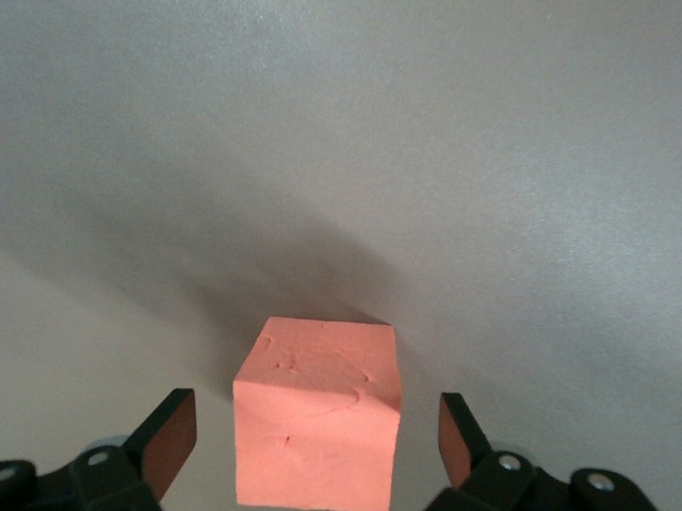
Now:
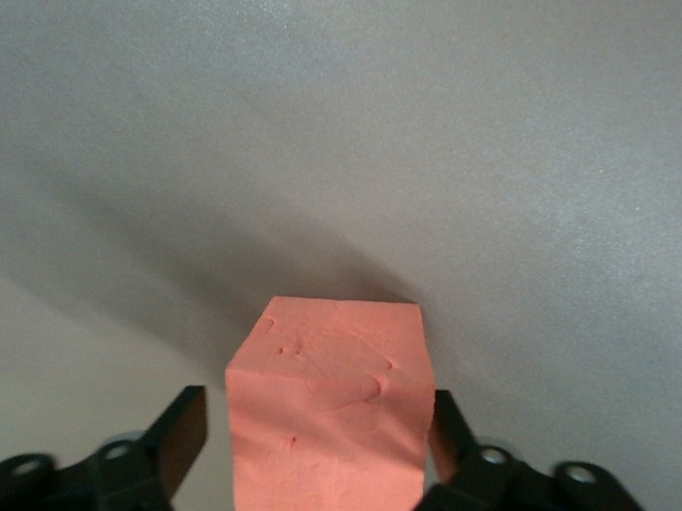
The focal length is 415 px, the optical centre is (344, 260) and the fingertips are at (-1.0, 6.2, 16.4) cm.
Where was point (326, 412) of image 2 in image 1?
[314, 417]
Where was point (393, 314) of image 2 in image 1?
[371, 334]
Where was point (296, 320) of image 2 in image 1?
[290, 339]
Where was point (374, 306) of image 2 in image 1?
[355, 326]
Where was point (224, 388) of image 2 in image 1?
[227, 393]
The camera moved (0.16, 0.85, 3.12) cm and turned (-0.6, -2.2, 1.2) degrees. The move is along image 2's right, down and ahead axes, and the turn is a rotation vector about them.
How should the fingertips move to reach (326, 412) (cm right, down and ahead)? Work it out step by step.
In image 1: (314, 417)
Lens distortion: small
With the camera's turn undone = (314, 417) rotated by (0.6, 2.2, -1.2) degrees = (333, 412)
Shift in x = 333 − 326 = 7 px, too small to triangulate
Estimated depth ≈ 11.4 cm
Right of the camera = (x − centre x) × depth / focal length = (326 − 344) × 11.4 / 415 = -0.5 cm
Down from the camera = (y − centre y) × depth / focal length = (412 − 260) × 11.4 / 415 = 4.2 cm
From the fingertips = (right, down, depth) − fingertips = (-0.5, 4.2, 11.4) − (-1.0, 6.2, 16.4) = (0.5, -2.0, -5.0) cm
Between the fingers? no
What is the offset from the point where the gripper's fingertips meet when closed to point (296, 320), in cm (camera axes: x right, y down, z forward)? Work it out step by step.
In image 1: (290, 339)
Lens distortion: small, but the shift is too small to rely on once the turn is undone
Estimated depth ≈ 14.7 cm
Right of the camera = (x − centre x) × depth / focal length = (296 − 344) × 14.7 / 415 = -1.7 cm
Down from the camera = (y − centre y) × depth / focal length = (320 − 260) × 14.7 / 415 = 2.1 cm
From the fingertips = (right, down, depth) − fingertips = (-1.7, 2.1, 14.7) − (-1.0, 6.2, 16.4) = (-0.7, -4.1, -1.7) cm
Between the fingers? no
